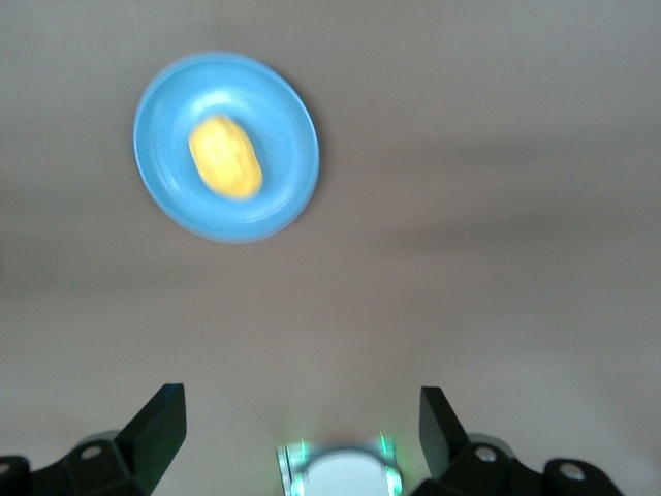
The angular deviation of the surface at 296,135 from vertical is 80°.
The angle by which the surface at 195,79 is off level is 19°.
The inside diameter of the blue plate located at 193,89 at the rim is 19.0 cm.
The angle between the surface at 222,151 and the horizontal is 7°.
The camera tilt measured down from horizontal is 66°.
